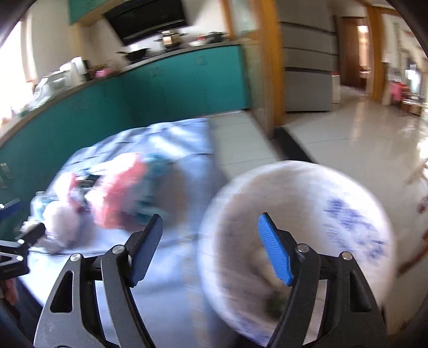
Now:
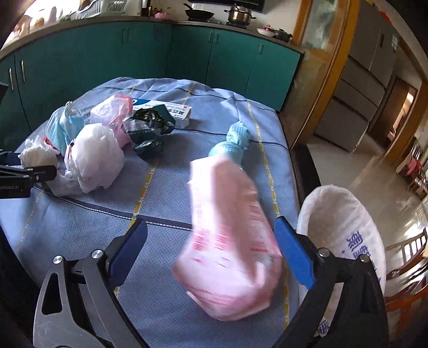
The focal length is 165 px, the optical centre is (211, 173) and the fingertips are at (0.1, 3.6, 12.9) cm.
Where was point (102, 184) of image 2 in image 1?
[69, 238]
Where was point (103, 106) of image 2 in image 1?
[58, 187]
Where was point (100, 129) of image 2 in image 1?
[56, 204]
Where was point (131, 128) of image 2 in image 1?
[77, 197]
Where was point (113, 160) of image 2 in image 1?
[70, 222]
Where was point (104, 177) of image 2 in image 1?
[69, 234]
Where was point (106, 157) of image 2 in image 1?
[65, 221]
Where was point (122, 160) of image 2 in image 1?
[77, 220]
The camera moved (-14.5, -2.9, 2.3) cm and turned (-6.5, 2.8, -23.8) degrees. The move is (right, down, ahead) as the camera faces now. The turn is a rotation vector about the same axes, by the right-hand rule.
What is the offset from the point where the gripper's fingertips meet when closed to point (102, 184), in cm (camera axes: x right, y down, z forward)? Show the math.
Match in image 1: (69, 238)
Lens distortion: too large to triangulate
Depth by eye ≈ 15.2 cm
Right of the camera ≈ -12.0 cm
Down from the camera ≈ 1.2 cm
From the fingertips = (right, down, depth) − fingertips = (-12.0, 1.2, 15.2) − (0.1, 3.6, 12.9) = (-12.1, -2.4, 2.3) cm
Is that point where the fingertips would close? no
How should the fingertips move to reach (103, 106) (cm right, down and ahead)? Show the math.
Match in image 1: (58, 187)
Lens distortion: too large to triangulate
Depth by eye ≈ 17.3 cm
Right of the camera ≈ -14.6 cm
Down from the camera ≈ -9.1 cm
From the fingertips = (right, down, depth) − fingertips = (-14.6, -9.1, 17.3) − (0.1, 3.6, 12.9) = (-14.7, -12.7, 4.4) cm
Is that point where the fingertips would close? no
